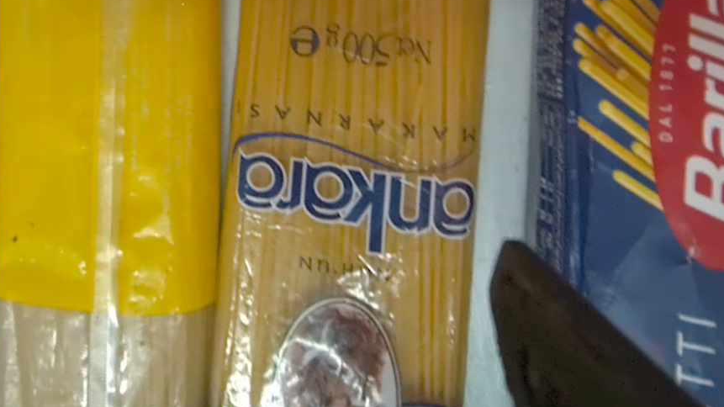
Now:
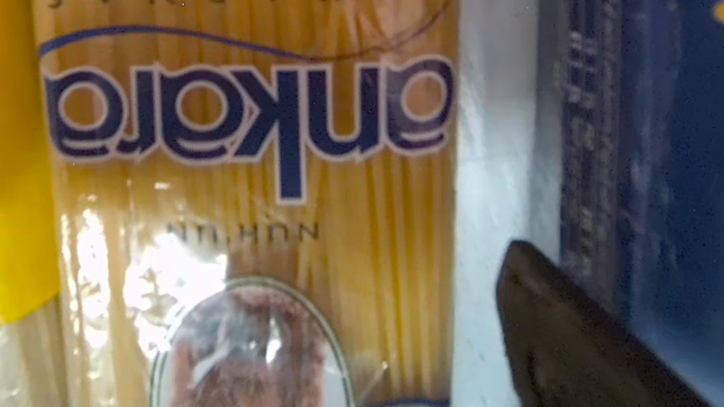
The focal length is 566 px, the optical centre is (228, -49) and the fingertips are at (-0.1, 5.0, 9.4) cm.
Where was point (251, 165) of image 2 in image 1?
[353, 227]
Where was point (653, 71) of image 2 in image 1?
[580, 203]
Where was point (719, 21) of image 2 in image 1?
[615, 181]
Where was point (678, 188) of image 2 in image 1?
[594, 272]
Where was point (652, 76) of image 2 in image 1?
[580, 206]
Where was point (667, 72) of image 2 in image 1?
[588, 205]
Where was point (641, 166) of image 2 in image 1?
[574, 255]
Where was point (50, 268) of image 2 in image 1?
[215, 280]
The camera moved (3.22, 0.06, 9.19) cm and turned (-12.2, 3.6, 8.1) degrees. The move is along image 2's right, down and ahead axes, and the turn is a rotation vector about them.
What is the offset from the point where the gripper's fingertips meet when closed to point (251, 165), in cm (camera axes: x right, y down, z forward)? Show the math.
Match in image 1: (353, 227)
Lens distortion: small, but non-square pixels can throw off triangulation
Depth by eye ≈ 10.3 cm
Right of the camera ≈ 0.4 cm
Down from the camera ≈ 3.7 cm
Offset = (right, down, depth) - fingertips = (0.4, 3.7, 10.3) - (-0.1, 5.0, 9.4) = (0.5, -1.3, 0.9) cm
Between the fingers? maybe
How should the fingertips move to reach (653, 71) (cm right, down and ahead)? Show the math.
Match in image 1: (580, 203)
Lens distortion: small
With the camera's turn undone = (580, 203) rotated by (12.2, -3.6, -8.1) degrees = (535, 20)
Shift in x = 535 - 653 = -118 px
Pixels from centre = 535 - 228 = 307 px
Depth = (focal length · move right - pixels from centre · move ahead) / shift = (566 · 3.22 - 307 · 9.19) / (-118) = (1822.52 - 2821.33) / (-118) = -998.81 / (-118) = 8.5 cm
Right of the camera = (x - centre x) · depth / focal length = (653 - 228) · 8.5 / 566 = 6.4 cm
Down from the camera = (y - centre y) · depth / focal length = (71 - (-49)) · 8.5 / 566 = 1.8 cm
Offset = (right, down, depth) - fingertips = (6.4, 1.8, 8.5) - (-0.1, 5.0, 9.4) = (6.5, -3.2, -0.9) cm
Between the fingers? no
